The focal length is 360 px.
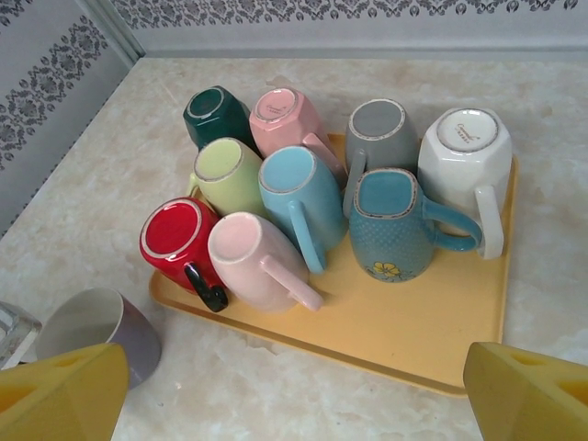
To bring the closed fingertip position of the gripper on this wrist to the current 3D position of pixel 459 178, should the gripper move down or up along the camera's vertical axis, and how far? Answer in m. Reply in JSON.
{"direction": "up", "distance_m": 0.073}

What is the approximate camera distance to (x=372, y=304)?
0.358 m

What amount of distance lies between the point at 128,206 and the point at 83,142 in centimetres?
22.4

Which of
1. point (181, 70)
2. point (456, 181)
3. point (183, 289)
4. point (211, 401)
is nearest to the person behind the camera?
point (456, 181)

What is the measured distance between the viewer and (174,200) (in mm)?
390

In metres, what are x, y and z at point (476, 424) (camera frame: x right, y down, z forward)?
(0.147, 0.162, 0.289)

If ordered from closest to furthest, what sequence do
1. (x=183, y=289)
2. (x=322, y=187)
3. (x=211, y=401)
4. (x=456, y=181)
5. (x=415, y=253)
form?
1. (x=456, y=181)
2. (x=415, y=253)
3. (x=322, y=187)
4. (x=211, y=401)
5. (x=183, y=289)

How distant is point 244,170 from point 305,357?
0.645 feet

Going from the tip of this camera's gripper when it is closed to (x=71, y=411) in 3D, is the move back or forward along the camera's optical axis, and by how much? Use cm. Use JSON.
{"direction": "back", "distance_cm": 2.2}

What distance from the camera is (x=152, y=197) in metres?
0.534

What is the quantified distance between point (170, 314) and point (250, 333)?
0.117 metres

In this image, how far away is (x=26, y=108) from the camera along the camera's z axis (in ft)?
2.130

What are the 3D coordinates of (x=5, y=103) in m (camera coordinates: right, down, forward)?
(-0.501, -0.210, 0.620)

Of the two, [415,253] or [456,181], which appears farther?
[415,253]

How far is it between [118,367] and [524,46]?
22.79 inches

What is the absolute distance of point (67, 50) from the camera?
2.259 feet

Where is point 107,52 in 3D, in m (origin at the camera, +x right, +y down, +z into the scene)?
(-0.396, -0.364, 0.759)

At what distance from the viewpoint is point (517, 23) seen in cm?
45.7

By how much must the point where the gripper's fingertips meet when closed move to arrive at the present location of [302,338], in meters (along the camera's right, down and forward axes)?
(0.008, 0.079, 0.269)

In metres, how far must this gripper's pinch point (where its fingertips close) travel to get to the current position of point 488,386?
0.046

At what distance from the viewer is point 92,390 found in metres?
0.078

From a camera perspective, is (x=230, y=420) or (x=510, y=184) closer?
(x=230, y=420)

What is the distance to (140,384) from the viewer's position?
0.391 meters

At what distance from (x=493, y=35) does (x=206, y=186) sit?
431 mm

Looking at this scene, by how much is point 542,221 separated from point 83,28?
842 mm

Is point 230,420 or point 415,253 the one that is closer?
point 415,253

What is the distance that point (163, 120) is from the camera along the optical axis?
62.1 centimetres
